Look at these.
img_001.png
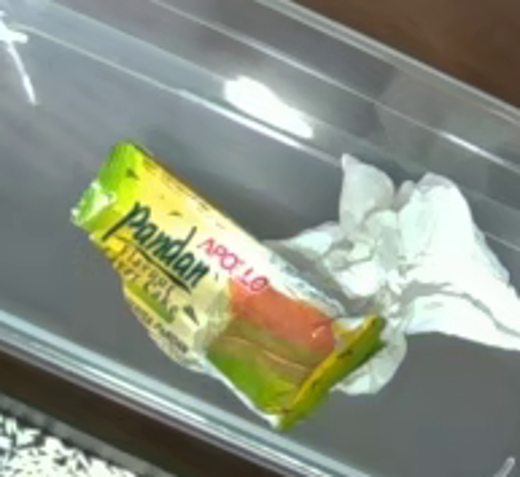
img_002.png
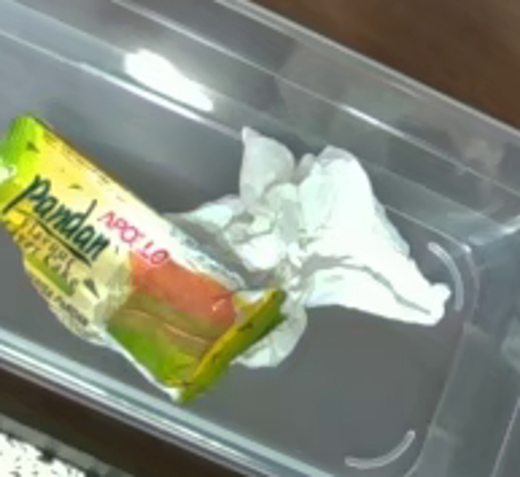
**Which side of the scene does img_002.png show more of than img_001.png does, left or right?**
right

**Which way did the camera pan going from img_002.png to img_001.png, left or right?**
left

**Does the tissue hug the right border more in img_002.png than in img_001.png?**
no

